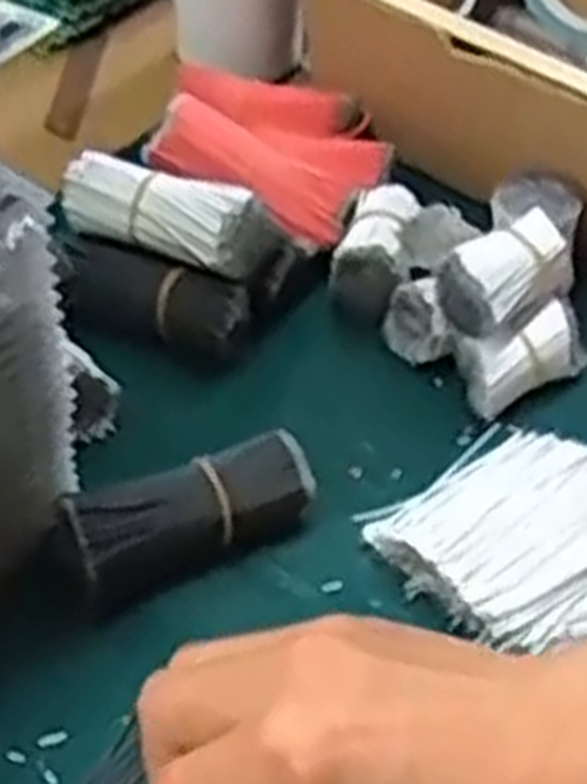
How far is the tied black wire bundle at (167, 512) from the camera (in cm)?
49.2
